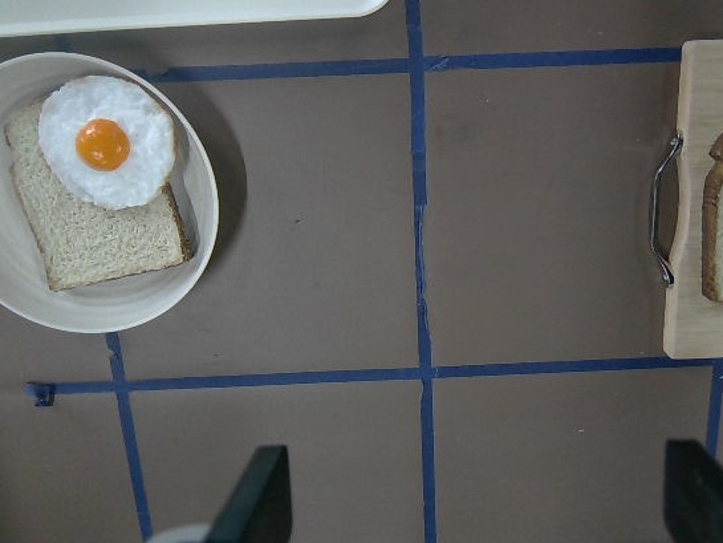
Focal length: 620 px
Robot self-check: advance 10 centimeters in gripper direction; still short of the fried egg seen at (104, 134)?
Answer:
Yes
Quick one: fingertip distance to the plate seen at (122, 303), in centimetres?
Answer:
Approximately 37.8 centimeters
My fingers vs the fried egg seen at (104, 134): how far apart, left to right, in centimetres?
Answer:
22.8 centimeters to the left
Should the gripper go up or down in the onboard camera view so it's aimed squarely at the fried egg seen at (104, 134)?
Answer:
Up
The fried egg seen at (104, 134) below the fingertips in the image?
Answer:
No
